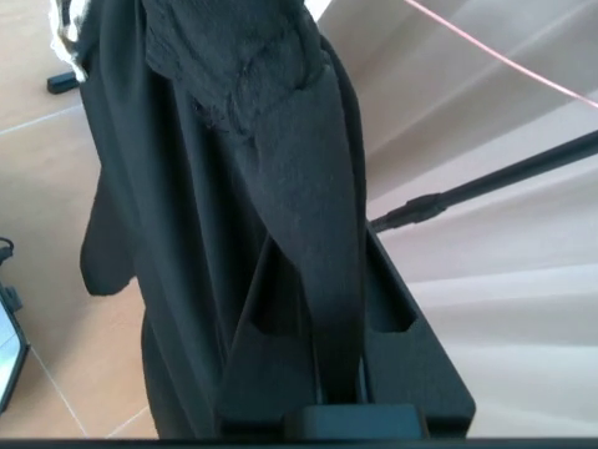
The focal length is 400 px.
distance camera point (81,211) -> That's 1052 millimetres.
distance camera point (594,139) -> That's 346 millimetres.
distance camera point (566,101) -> That's 549 millimetres.
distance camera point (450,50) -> That's 656 millimetres.
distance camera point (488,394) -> That's 981 millimetres.
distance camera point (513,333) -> That's 811 millimetres.
